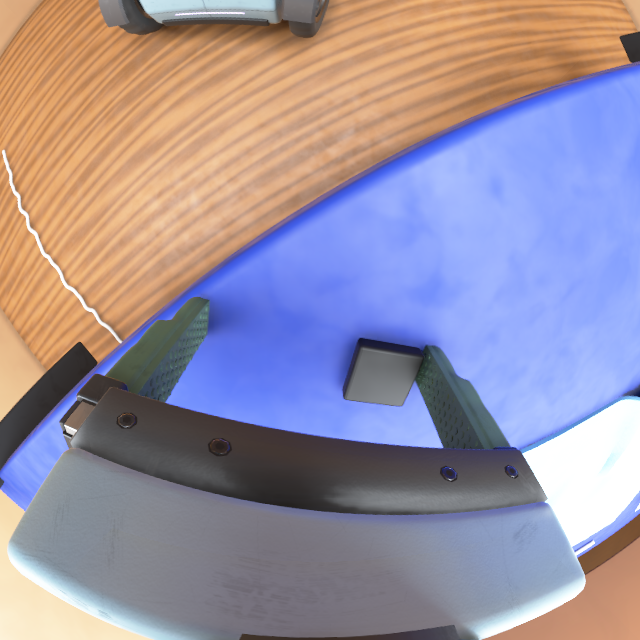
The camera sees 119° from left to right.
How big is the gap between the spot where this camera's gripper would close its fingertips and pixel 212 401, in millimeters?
76

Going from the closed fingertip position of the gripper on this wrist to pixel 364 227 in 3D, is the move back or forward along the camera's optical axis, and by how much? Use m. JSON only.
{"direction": "back", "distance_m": 0.024}

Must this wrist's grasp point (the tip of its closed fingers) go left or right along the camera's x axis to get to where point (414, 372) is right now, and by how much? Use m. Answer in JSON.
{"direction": "right", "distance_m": 0.049}

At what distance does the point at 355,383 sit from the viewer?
0.15m

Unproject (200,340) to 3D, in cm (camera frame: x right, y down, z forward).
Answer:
(-5.6, 1.0, 13.6)

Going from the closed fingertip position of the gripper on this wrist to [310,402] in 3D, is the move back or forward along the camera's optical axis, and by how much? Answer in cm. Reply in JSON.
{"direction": "forward", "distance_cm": 1.9}

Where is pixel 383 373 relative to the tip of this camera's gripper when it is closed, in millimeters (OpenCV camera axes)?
(33, 17, -2)

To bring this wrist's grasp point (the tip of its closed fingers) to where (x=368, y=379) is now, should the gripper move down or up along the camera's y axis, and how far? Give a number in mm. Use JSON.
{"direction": "down", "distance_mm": 20}

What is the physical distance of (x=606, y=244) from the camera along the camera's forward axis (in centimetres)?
12.7

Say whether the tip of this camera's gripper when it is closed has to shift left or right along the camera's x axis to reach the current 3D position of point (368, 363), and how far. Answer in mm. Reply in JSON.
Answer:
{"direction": "right", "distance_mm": 25}

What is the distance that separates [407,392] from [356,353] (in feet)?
0.12

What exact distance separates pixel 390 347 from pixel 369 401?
0.03 m

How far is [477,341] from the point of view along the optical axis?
0.15 m

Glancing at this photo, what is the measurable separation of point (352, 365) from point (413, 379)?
1.31 inches

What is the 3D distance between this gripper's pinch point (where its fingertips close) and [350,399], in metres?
0.04

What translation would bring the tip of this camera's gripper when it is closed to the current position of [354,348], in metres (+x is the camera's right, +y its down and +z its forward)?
(0.019, 0.005, 0.003)

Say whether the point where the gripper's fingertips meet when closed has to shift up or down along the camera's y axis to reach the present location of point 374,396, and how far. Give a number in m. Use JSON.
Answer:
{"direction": "down", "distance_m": 0.030}

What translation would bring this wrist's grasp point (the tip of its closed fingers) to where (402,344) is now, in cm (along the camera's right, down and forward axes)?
(4.4, 0.3, 0.2)

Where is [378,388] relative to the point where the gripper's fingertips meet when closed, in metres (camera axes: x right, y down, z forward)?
(0.032, 0.026, 0.002)

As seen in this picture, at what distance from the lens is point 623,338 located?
0.16 meters
